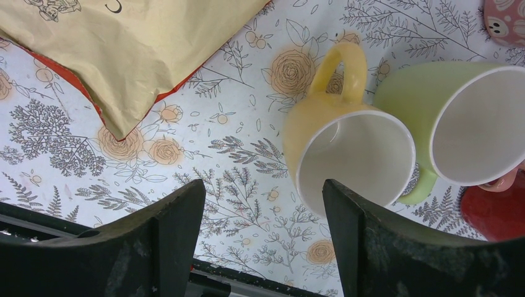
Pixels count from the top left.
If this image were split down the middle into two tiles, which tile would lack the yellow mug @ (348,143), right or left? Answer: left
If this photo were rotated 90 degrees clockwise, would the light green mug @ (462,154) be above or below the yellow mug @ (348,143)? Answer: below
